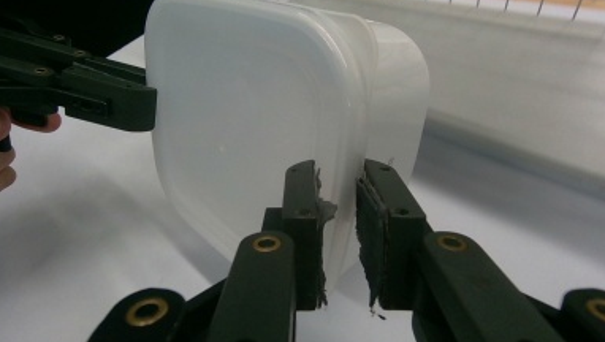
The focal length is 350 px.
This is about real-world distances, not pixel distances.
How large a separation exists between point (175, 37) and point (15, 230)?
23.5 cm

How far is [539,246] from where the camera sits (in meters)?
0.184

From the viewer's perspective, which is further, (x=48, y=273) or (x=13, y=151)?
(x=48, y=273)

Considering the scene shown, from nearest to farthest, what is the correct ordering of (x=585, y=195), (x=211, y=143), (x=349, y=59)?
(x=349, y=59), (x=211, y=143), (x=585, y=195)

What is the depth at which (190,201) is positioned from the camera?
193mm

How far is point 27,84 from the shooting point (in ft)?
0.533

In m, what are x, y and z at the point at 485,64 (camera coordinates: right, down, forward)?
(0.141, -0.082, 0.261)

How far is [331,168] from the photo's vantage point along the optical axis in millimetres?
105

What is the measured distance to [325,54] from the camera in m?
0.094

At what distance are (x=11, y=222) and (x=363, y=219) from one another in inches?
12.67

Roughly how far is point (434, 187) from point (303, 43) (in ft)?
0.516

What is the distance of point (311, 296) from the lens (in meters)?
0.076

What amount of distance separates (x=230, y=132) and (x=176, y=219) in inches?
4.92

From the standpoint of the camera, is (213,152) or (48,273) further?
(48,273)

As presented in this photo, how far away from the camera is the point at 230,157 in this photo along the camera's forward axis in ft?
0.534

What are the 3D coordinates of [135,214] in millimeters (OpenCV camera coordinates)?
(-127, 33, 264)

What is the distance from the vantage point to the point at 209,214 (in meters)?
0.186

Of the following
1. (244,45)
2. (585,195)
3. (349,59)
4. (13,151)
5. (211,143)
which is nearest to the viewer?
(349,59)

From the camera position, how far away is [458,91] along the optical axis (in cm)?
24.7

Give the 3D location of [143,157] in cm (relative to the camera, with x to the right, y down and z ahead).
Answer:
(-14.0, -1.2, 30.4)

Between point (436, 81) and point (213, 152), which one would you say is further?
point (436, 81)

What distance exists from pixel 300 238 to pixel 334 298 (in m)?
0.131
